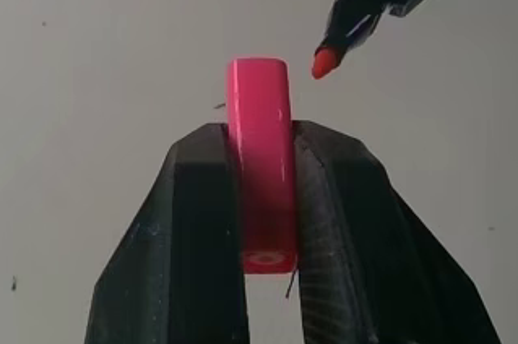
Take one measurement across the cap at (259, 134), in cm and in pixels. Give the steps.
Real size: about 3.2 cm
Edges: (254, 57), (270, 273)
Size in the image = sqrt((270 - 254)^2 + (273 - 57)^2) = 217 px
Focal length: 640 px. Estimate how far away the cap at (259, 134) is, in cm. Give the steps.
Depth = focal length * real size / size in the image = 640 * 3.2 / 217 = 9.4 cm
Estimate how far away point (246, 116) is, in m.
0.094
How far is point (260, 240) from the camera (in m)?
0.088
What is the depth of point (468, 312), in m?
0.063
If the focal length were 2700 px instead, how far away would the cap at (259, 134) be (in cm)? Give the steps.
Depth = focal length * real size / size in the image = 2700 * 3.2 / 217 = 39.8 cm
